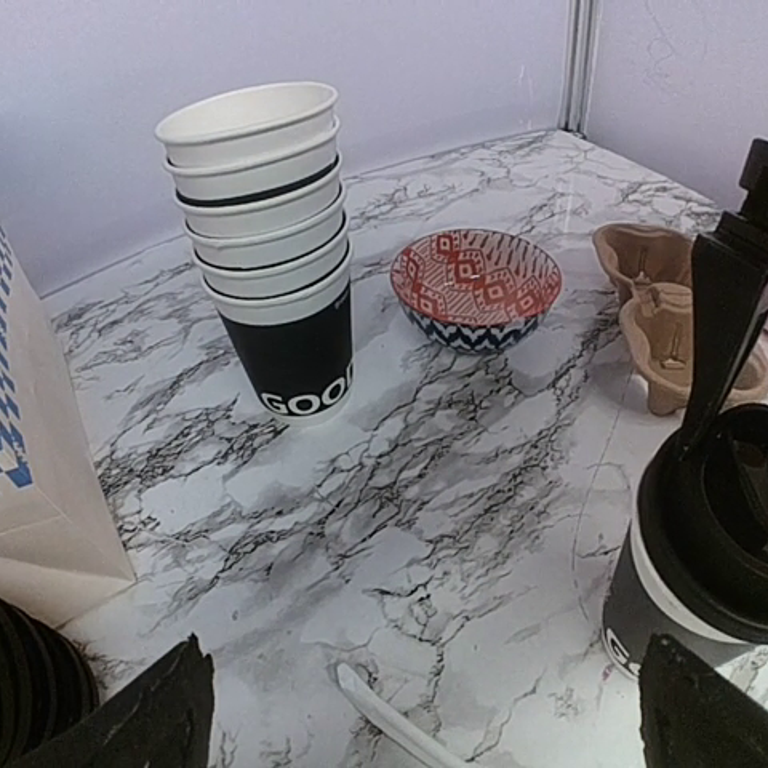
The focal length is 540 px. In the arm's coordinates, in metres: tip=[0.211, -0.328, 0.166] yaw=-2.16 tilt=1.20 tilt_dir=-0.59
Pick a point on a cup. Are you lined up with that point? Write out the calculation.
Cup: at (293, 336)
Spot straight below the gripper: (425, 755)
Gap right in the picture ~ -0.068 m
Gap up in the picture ~ 0.192 m
Picture right, in the arm's axes = (cos(yaw), sin(yaw)) = (cos(-2.16), sin(-2.16)) = (-0.556, -0.831)
Picture up, in the arm's axes = (-sin(yaw), cos(yaw)) = (0.831, -0.556)
Move = gap right * picture right + gap up * picture up = -0.068 * (-0.556, -0.831) + 0.192 * (0.831, -0.556) = (0.197, -0.050) m
New position = tip + move = (0.211, -0.328) + (0.197, -0.050) = (0.408, -0.378) m
Distance to move = sqrt(0.197**2 + (-0.050)**2) = 0.203 m
Lined up (within 0.02 m)? 0.203 >= 0.02, so no
